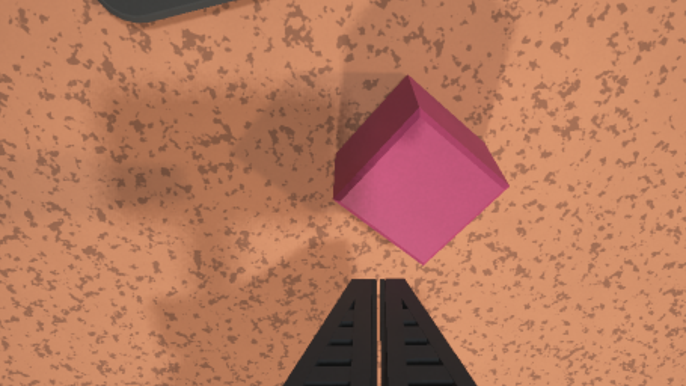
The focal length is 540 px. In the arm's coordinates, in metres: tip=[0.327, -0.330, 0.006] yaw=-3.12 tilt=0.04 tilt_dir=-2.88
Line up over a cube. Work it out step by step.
Cube: at (415, 172)
Spot straight below the gripper: (369, 180)
Offset right in the picture ≈ 0.010 m
Offset up in the picture ≈ 0.017 m
Picture right, in the arm's axes = (cos(yaw), sin(yaw)) = (cos(-3.12), sin(-3.12)) = (-1.000, -0.022)
Picture up, in the arm's axes = (-sin(yaw), cos(yaw)) = (0.022, -1.000)
Move = offset right × picture right + offset up × picture up = 0.010 × (-1.000, -0.022) + 0.017 × (0.022, -1.000) = (-0.010, -0.017) m
Target = tip + move = (0.327, -0.330) + (-0.010, -0.017) = (0.317, -0.347) m
Distance to move = √((-0.010)² + (-0.017)²) = 0.01972 m
Already lined up (within 0.02 m)? 0.01972 < 0.02, so yes
